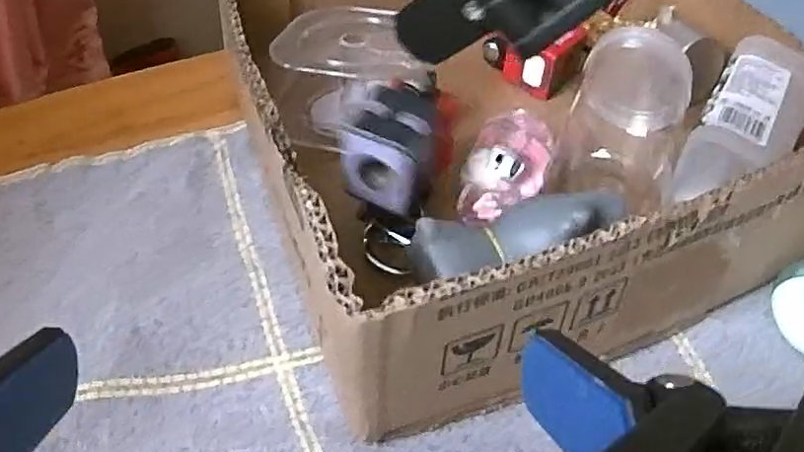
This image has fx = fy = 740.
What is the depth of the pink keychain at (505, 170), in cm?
30.1
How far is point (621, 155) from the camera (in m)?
0.316
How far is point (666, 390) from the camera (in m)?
0.093
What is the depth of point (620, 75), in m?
0.312
